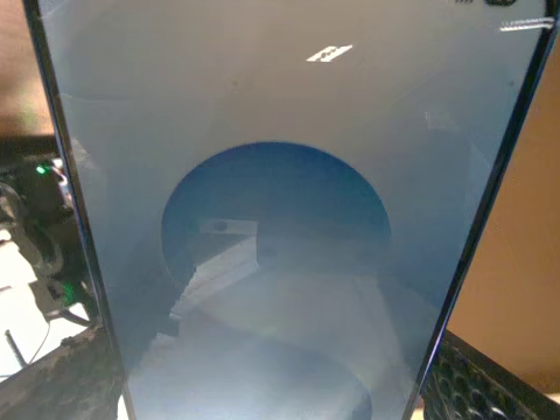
The spot at 512,369 sits 82.3 cm from the camera.
Of the spot at 532,385 and the spot at 392,263, the more distant from the viewpoint is the spot at 532,385.
Along the camera's viewing axis, the spot at 64,53 is 5.7 cm out.
